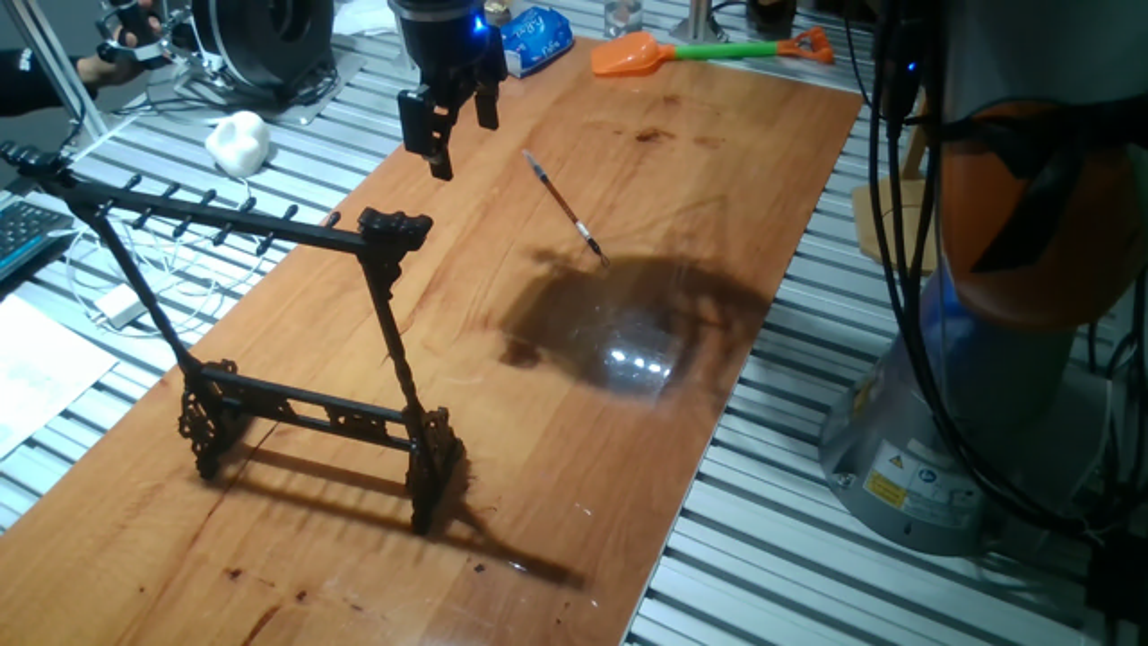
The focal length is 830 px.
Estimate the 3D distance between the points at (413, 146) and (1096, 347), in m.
0.561
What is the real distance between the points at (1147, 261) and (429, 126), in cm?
54.9
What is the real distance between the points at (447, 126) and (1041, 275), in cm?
50.4
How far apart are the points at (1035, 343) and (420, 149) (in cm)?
52.0
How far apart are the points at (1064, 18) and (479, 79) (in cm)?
49.2
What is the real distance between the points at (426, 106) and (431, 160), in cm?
7.0
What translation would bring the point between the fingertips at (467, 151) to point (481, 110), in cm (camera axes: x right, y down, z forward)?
1.3, -4.5, 1.2
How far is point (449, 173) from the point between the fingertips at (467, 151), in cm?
4.9
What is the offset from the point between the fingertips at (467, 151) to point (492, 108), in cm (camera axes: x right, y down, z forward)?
2.5, -4.5, 0.3
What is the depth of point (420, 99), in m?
0.721
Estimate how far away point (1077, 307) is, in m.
0.491
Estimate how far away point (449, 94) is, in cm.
75.5
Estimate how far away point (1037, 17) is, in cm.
44.7
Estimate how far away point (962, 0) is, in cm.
47.5
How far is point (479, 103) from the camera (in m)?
0.843
